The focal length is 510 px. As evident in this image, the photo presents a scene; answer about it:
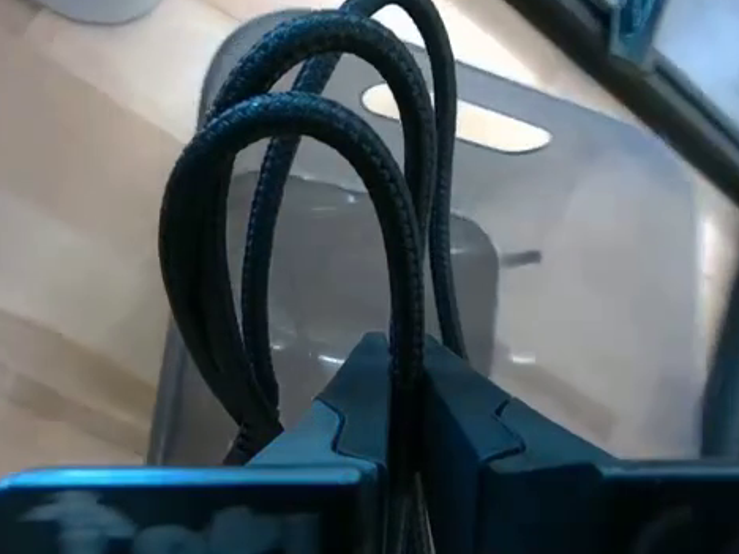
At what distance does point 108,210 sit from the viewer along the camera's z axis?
0.16m

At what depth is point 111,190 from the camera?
6.48 inches

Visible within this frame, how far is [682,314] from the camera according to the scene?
10.33 inches

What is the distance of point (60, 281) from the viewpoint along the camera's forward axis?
156 millimetres

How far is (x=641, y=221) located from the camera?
0.26 metres

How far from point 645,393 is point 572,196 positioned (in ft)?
0.33

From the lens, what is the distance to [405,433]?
89mm

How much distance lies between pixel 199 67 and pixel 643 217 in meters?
0.21

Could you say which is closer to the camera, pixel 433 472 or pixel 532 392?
pixel 433 472

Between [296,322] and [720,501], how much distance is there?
0.514ft

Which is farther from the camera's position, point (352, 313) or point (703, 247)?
point (703, 247)

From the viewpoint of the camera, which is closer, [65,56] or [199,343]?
[199,343]

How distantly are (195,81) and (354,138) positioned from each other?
13.0cm

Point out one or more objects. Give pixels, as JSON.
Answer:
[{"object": "coiled black USB cable", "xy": [329, 243]}]

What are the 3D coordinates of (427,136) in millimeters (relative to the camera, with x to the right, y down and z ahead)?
(10, -25, 91)

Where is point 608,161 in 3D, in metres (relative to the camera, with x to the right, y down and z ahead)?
(0.116, -0.056, 0.250)

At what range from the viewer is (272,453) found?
0.06 meters

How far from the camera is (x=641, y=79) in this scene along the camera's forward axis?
240 millimetres
